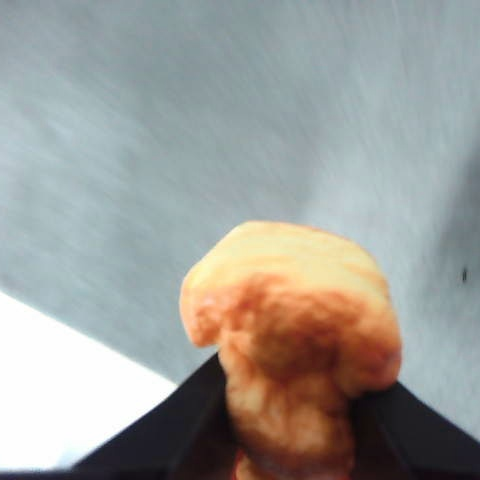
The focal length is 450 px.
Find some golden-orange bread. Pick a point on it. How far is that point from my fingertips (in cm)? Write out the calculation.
Where the fingertips would meet: pixel (291, 346), depth ~ 12.3 cm
Golden-orange bread: pixel (292, 302), depth ~ 8.0 cm
Forward = object depth - fingertip depth = 8.0 - 12.3 = -4.3 cm
Right of the fingertips ~ 0.0 cm
Down from the fingertips ~ -1.8 cm
Distance = sqrt(forward**2 + right**2 + down**2) = sqrt((-4.3)**2 + 0.0**2 + (-1.8)**2) = 4.7 cm
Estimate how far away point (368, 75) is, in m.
0.26
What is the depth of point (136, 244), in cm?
33.0
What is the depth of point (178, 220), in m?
0.32
